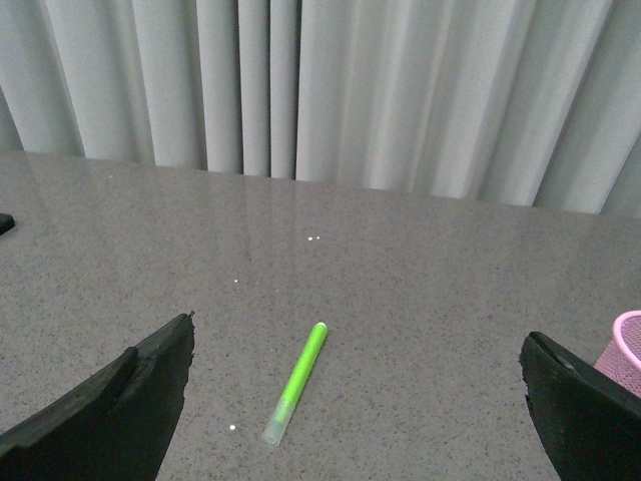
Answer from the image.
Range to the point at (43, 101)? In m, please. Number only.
0.734
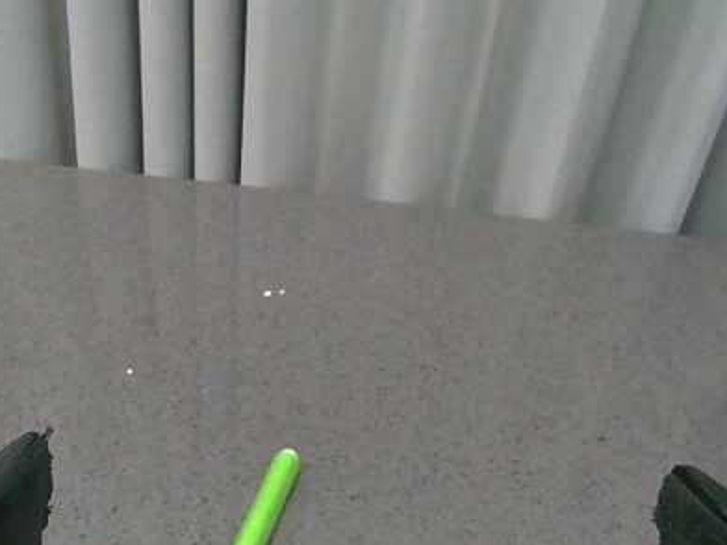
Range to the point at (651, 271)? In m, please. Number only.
0.655
